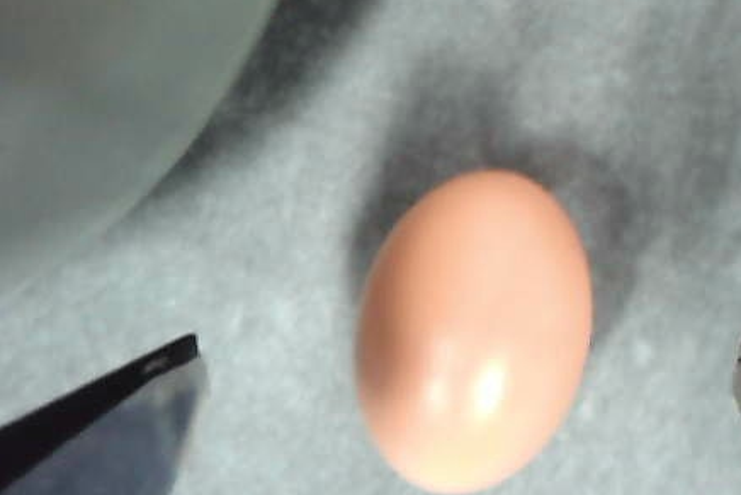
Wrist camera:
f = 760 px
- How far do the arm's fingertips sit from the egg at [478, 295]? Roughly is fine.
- My estimate: 1 cm.
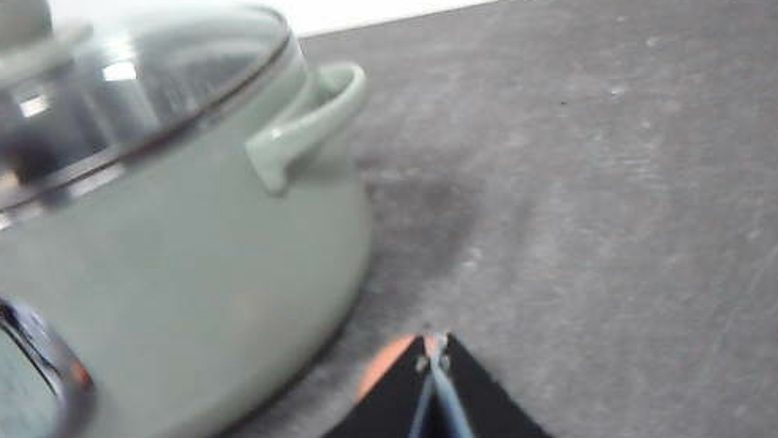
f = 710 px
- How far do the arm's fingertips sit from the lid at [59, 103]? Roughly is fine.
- My estimate: 27 cm.
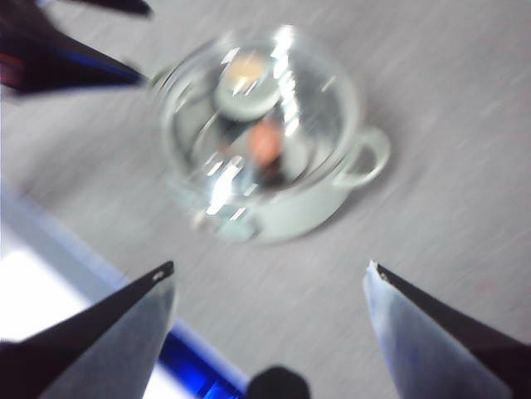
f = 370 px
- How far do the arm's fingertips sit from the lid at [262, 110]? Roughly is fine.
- My estimate: 28 cm.
